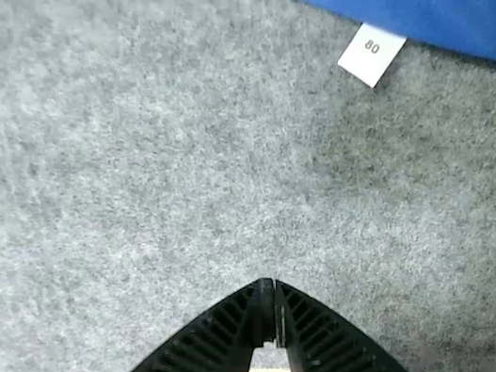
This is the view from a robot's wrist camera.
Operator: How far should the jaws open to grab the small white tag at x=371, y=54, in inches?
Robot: 0.6
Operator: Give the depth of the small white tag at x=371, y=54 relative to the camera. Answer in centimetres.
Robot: 13.6
